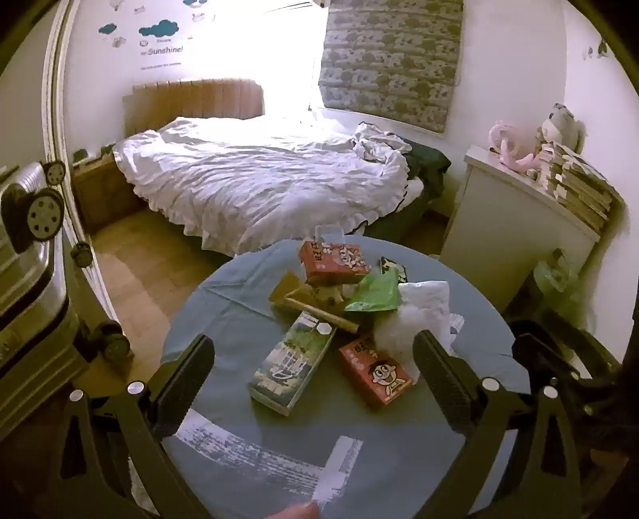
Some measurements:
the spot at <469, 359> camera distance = 30.3 cm.
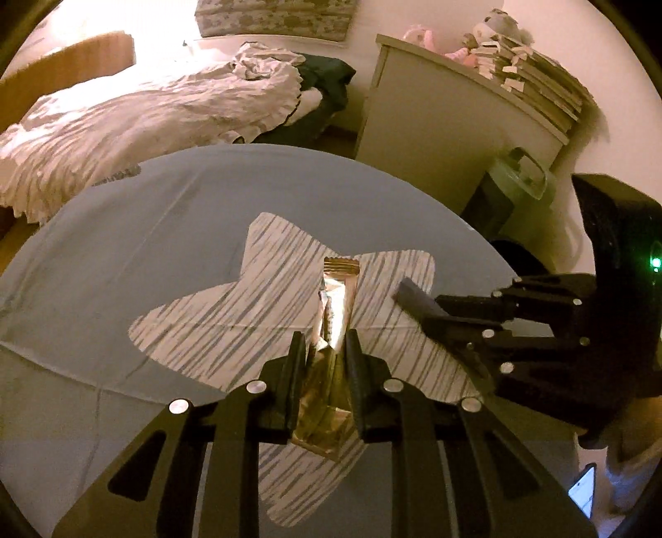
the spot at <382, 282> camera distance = 18.4 cm.
